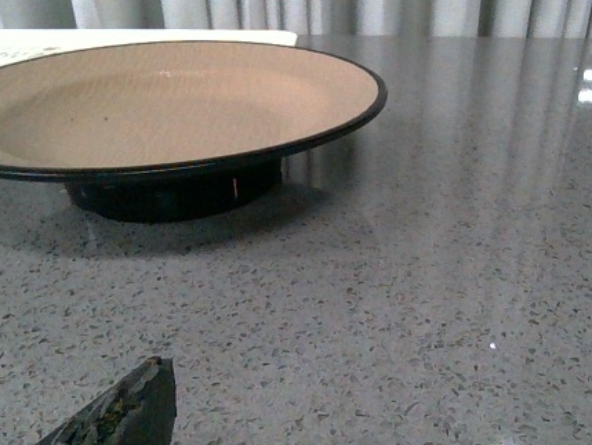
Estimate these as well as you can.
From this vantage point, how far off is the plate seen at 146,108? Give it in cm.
Its depth is about 34.7 cm.

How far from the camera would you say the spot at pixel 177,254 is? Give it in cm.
It's 23.5 cm away.

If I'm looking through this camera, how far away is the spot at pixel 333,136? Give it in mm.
Approximately 228 mm.

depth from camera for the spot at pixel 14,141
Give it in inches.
Roughly 11.1 in.

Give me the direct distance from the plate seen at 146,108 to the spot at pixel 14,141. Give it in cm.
Around 8.5 cm.

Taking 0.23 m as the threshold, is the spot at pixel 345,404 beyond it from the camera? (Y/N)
N.

